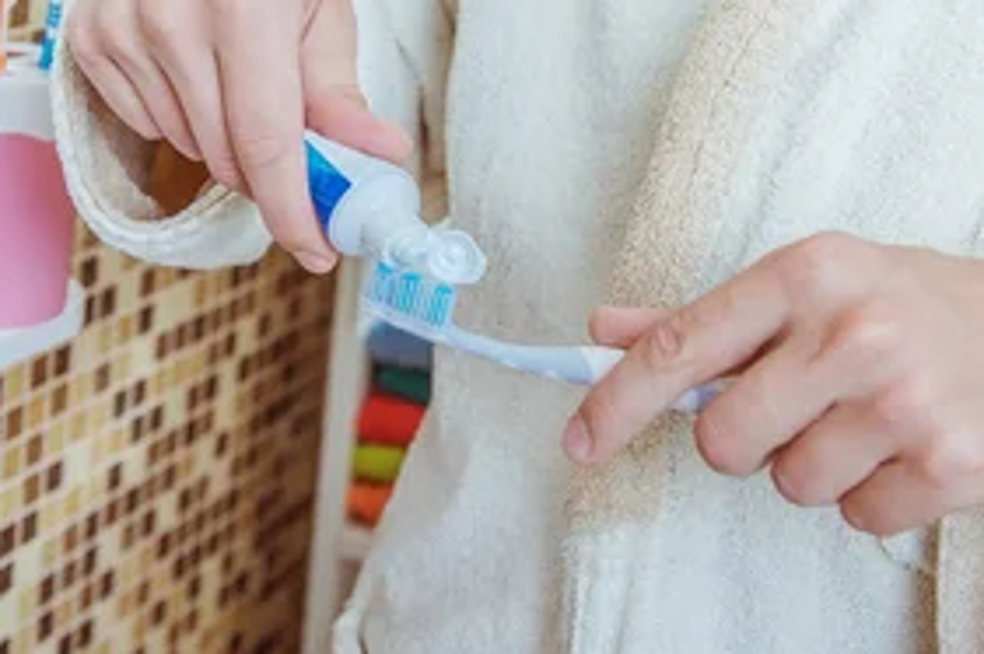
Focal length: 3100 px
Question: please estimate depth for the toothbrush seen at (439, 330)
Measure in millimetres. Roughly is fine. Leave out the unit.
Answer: 952

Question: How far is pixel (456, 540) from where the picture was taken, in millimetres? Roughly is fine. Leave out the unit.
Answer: 1153

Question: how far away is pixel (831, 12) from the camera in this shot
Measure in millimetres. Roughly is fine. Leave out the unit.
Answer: 1010

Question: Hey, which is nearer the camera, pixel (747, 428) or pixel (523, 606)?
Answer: pixel (747, 428)

